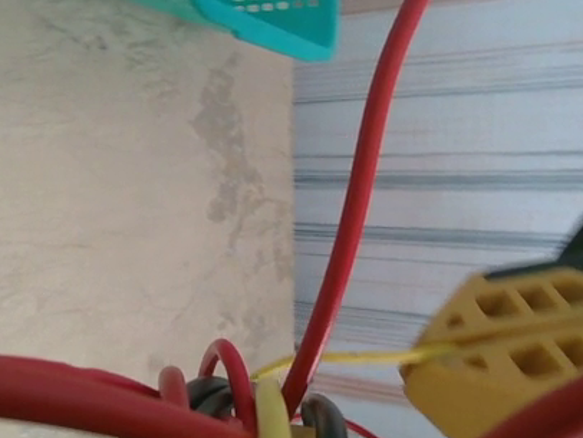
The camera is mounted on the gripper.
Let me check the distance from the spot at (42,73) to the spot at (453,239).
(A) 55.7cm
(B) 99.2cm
A
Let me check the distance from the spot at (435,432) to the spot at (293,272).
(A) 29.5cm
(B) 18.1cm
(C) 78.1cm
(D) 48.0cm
A
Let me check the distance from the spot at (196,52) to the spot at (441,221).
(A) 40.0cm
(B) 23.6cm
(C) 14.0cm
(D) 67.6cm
A
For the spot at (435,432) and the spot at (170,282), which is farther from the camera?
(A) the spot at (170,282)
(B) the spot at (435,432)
B
